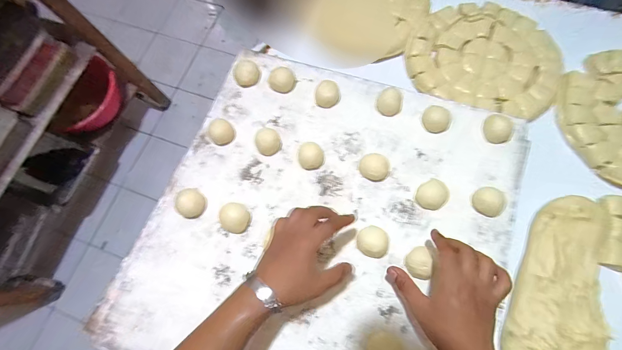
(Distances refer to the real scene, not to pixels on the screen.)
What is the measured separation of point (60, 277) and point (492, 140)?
1.87 metres

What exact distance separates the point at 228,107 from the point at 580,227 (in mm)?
682

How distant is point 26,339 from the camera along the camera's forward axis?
4.520ft

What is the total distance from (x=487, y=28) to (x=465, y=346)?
2.197 ft

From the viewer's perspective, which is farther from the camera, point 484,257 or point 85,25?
point 85,25

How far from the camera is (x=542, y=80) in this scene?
62.2cm

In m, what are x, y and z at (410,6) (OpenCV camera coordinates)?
(0.238, -0.402, 0.696)

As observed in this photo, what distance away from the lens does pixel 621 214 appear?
54.6 cm

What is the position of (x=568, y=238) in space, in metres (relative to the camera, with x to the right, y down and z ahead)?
(0.454, 0.111, 0.514)

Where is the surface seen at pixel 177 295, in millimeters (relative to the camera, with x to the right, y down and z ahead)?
(-217, 196, 475)

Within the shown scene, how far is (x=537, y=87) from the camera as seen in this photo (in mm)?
616

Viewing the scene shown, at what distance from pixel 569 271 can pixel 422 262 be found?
0.914 ft

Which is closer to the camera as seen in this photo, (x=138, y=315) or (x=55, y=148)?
(x=138, y=315)

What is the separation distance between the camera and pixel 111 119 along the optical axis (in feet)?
4.54

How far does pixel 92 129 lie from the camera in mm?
1288

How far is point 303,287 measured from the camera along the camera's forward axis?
0.35 m

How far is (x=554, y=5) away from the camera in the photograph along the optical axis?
712 millimetres

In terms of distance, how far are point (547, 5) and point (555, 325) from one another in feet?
2.38

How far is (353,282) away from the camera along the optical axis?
0.46 m

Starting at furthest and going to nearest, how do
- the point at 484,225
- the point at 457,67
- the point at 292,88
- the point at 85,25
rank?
the point at 85,25
the point at 457,67
the point at 292,88
the point at 484,225

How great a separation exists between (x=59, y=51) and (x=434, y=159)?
4.544ft

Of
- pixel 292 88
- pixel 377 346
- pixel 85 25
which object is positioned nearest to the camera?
pixel 377 346

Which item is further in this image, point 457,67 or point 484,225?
point 457,67
